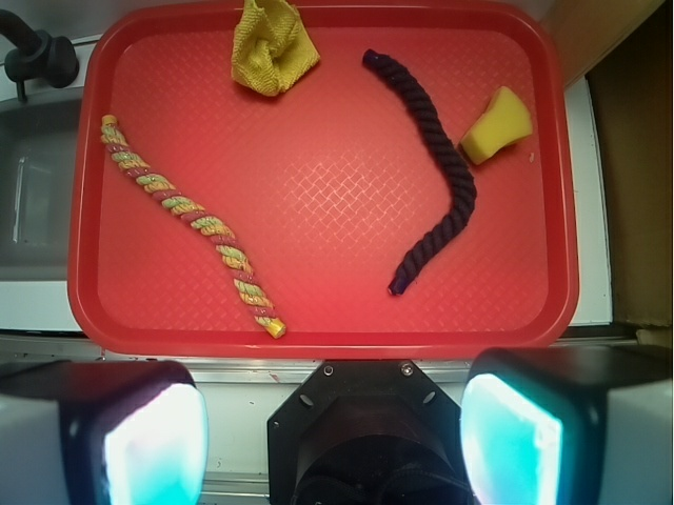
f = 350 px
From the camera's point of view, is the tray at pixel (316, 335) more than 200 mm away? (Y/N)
Y
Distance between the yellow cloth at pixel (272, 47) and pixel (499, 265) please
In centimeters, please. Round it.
about 27 cm
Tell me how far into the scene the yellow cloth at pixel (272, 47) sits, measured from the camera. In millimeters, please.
about 286 mm
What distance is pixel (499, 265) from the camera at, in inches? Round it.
about 11 in
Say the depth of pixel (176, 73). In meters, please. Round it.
about 0.31 m
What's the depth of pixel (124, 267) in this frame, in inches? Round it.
about 12 in
